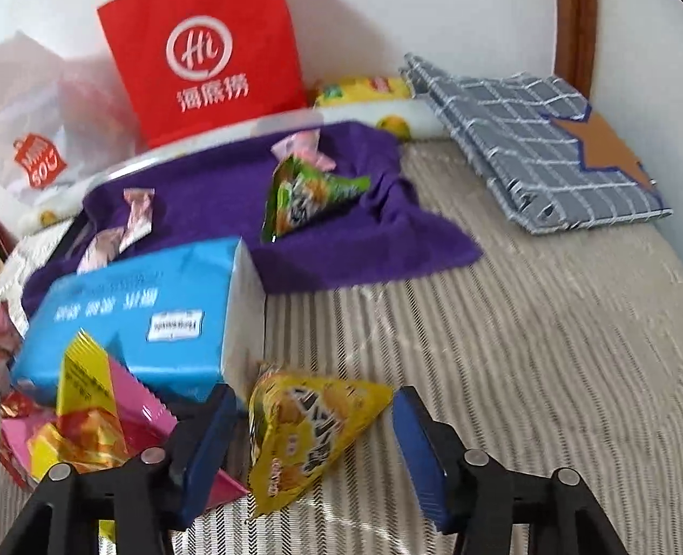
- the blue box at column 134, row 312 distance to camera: 14 cm
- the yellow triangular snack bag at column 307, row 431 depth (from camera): 11 cm
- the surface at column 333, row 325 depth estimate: 20 cm
